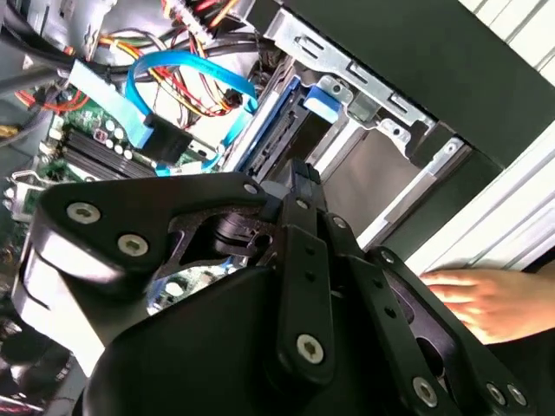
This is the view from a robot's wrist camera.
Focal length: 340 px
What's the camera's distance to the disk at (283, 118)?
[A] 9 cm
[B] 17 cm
B
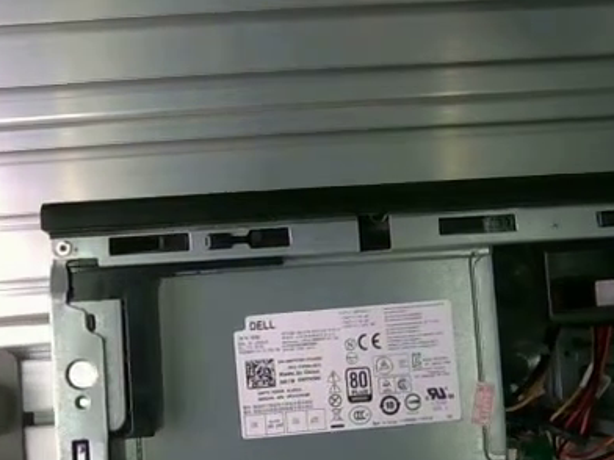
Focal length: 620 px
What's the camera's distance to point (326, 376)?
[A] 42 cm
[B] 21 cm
B
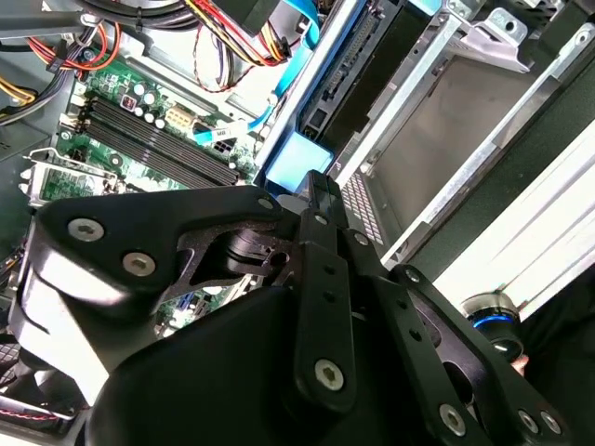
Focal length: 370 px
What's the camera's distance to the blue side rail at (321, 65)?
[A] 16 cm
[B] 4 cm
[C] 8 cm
A
